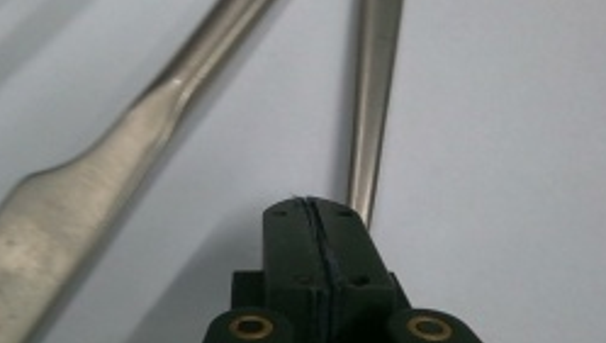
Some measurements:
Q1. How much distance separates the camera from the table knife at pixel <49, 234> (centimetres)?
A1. 10.4 centimetres

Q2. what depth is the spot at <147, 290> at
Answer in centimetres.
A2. 10.3 centimetres

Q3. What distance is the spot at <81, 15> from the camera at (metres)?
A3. 0.129 metres

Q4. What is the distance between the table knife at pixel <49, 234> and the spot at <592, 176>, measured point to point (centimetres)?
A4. 12.9 centimetres

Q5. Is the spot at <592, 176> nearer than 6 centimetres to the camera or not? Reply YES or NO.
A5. NO

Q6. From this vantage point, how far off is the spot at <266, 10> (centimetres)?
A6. 13.9 centimetres

